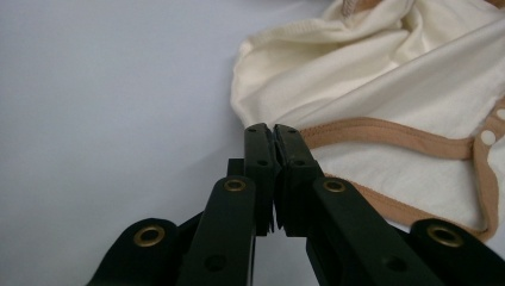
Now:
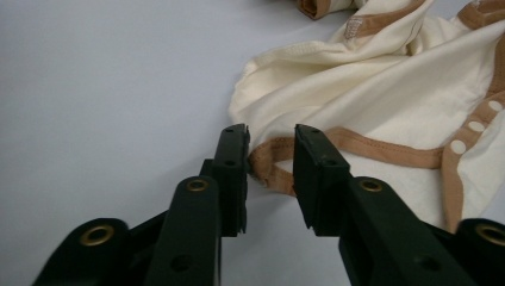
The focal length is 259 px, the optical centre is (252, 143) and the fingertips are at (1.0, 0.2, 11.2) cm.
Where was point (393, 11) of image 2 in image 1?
out of view
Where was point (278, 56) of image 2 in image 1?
[276, 35]
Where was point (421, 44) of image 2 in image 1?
[419, 17]
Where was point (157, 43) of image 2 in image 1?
[143, 26]
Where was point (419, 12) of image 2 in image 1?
out of view
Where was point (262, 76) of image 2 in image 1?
[260, 58]
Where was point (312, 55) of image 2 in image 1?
[312, 34]
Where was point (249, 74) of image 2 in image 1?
[245, 56]
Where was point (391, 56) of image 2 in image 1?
[388, 31]
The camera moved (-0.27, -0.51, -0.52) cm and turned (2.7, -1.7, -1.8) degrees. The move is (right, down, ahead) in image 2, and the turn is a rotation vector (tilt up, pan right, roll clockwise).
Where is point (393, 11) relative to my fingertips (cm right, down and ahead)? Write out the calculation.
Match in image 1: out of view, so can't triangulate
Estimated depth ≈ 16.9 cm
Right of the camera = (x - centre x) · depth / focal length = (393 - 252) · 16.9 / 259 = 9.2 cm
Down from the camera = (y - centre y) · depth / focal length = (11 - 143) · 16.9 / 259 = -8.6 cm
From the fingertips = (right, down, depth) - fingertips = (9.2, -8.6, 16.9) - (1.0, 0.2, 11.2) = (8.2, -8.8, 5.7) cm
Between the fingers? no
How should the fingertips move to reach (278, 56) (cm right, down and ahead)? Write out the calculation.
Match in image 1: (276, 35)
Lens distortion: small
Corrected for the turn = (276, 35) rotated by (-2.7, 1.7, 1.8) degrees = (286, 50)
Disparity in x = 286 - 278 = 8 px, too small to triangulate
Estimated depth ≈ 15.7 cm
Right of the camera = (x - centre x) · depth / focal length = (278 - 252) · 15.7 / 259 = 1.6 cm
Down from the camera = (y - centre y) · depth / focal length = (56 - 143) · 15.7 / 259 = -5.3 cm
From the fingertips = (right, down, depth) - fingertips = (1.6, -5.3, 15.7) - (1.0, 0.2, 11.2) = (0.6, -5.5, 4.5) cm
Between the fingers? no
